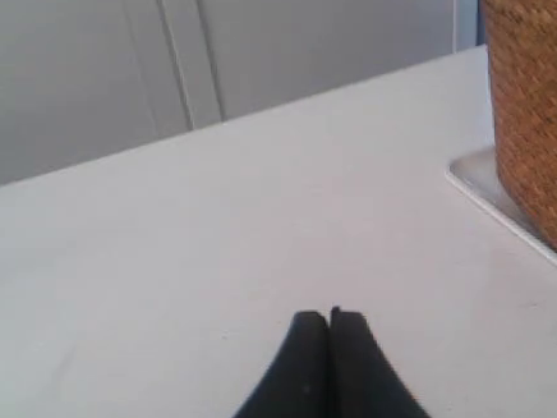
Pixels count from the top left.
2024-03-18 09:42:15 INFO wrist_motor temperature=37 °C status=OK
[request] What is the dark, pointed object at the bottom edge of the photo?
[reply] It appears to be the tip of the gripper holding the camera.
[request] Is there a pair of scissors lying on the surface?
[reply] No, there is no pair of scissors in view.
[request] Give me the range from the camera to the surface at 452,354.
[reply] Approx. 15.3 inches.
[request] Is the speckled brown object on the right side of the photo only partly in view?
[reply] Yes, the speckled brown object is cut off by the edge of the photo.
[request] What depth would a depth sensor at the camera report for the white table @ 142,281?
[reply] Approx. 20.1 inches.
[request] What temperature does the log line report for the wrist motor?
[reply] The log line reports a wrist motor temperature of 37 °C.
